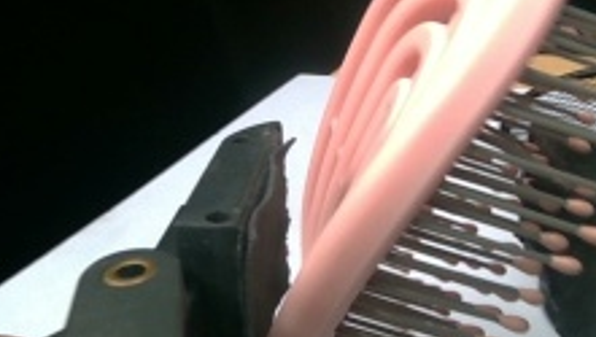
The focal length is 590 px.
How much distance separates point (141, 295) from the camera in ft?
0.217

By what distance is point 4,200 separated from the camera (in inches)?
44.99

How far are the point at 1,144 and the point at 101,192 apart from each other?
0.219m

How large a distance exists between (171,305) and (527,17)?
0.050 metres

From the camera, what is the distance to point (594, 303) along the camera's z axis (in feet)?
0.243

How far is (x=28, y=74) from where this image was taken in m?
1.124

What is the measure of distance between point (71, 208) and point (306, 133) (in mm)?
856

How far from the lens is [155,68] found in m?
1.287

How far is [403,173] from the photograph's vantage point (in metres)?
0.066

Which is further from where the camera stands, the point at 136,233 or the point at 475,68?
the point at 136,233

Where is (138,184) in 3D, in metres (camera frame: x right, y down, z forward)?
(-0.341, 0.033, 1.317)

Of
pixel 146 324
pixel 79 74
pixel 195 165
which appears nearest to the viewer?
pixel 146 324

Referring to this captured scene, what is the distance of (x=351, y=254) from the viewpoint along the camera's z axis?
0.070 metres

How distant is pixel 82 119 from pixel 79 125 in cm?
1.2

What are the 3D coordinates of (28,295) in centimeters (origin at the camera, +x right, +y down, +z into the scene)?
(-19.9, 9.3, 46.3)

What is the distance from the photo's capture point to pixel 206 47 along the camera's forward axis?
4.447ft

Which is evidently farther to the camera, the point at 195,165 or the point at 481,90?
the point at 195,165

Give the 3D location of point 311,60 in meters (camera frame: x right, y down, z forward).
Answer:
(0.038, -0.288, 1.552)

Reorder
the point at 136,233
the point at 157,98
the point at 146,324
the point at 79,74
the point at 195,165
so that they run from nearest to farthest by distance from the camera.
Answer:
the point at 146,324
the point at 136,233
the point at 195,165
the point at 79,74
the point at 157,98

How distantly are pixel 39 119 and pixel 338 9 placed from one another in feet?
2.447

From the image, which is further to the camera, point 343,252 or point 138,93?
point 138,93

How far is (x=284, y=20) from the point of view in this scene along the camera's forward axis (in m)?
1.472
